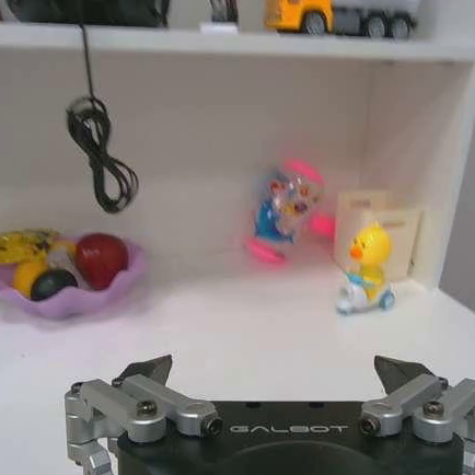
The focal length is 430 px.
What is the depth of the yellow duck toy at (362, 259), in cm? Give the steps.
True size ≈ 11.1 cm
Edge pixels: (361, 230), (366, 309)
Size in pixels = √((366 - 361)² + (309 - 230)²) = 79 px
Depth = focal length × true size / size in pixels = 430 × 11.1 / 79 = 60.4 cm
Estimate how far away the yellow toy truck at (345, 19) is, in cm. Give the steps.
True size ≈ 19.8 cm
Edge pixels: (265, 19), (416, 19)
Size in pixels = 416 - 265 = 151 px
Depth = focal length × true size / size in pixels = 430 × 19.8 / 151 = 56.4 cm
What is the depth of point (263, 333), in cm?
55.3
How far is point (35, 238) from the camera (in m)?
0.608
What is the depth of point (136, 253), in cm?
65.4
